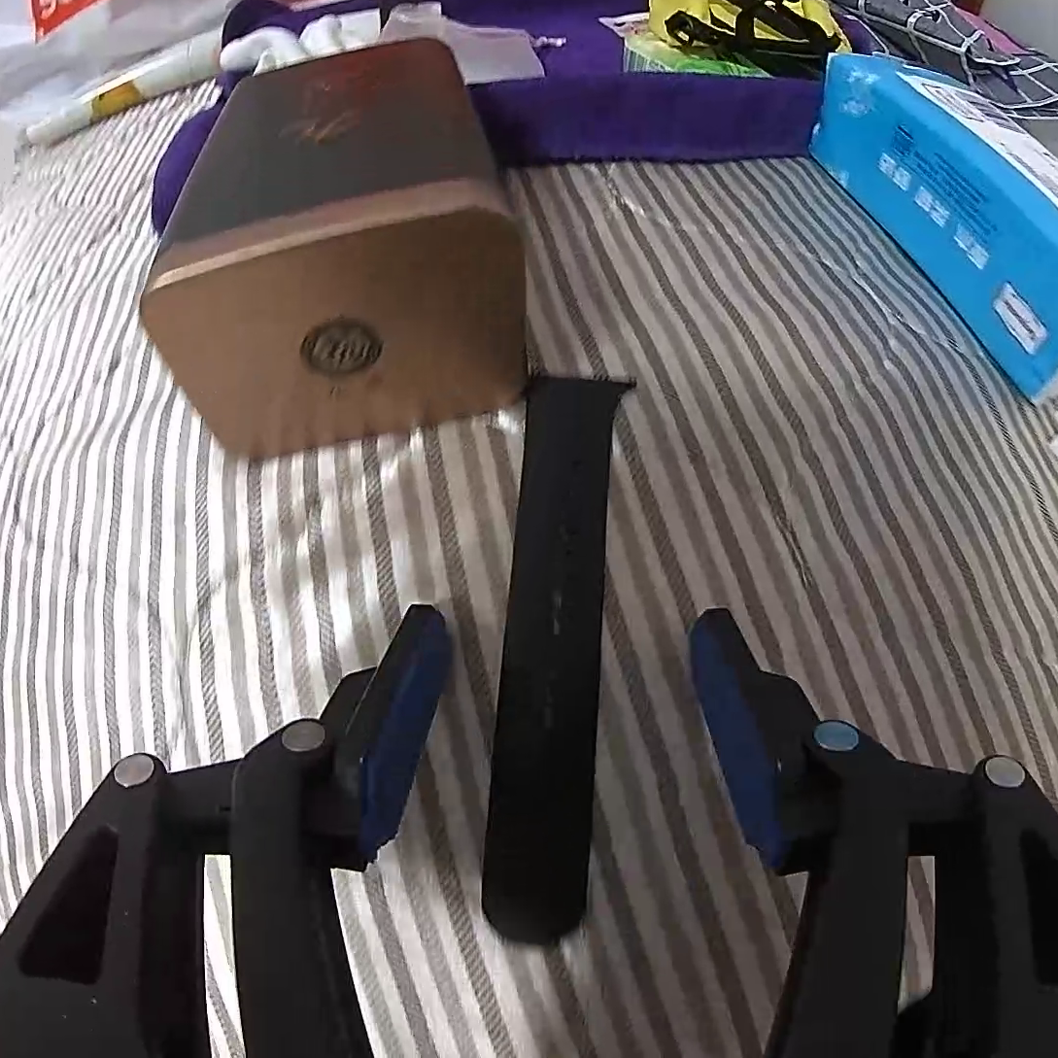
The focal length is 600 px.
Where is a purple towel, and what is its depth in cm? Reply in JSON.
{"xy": [592, 108], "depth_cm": 19.7}
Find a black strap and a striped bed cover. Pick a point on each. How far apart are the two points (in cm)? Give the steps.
Black strap: at (549, 683), depth ~ 12.0 cm
Striped bed cover: at (63, 591), depth ~ 12.0 cm
Offset in the image plane ~ 13.8 cm
Depth offset = 12.0 - 12.0 = 0.0 cm
Total distance = sqrt(offset in the image plane**2 + depth offset**2) = sqrt(13.8**2 + 0.0**2) = 13.8 cm
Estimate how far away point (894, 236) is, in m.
0.20
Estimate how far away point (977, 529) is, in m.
0.14
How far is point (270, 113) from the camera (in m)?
0.12
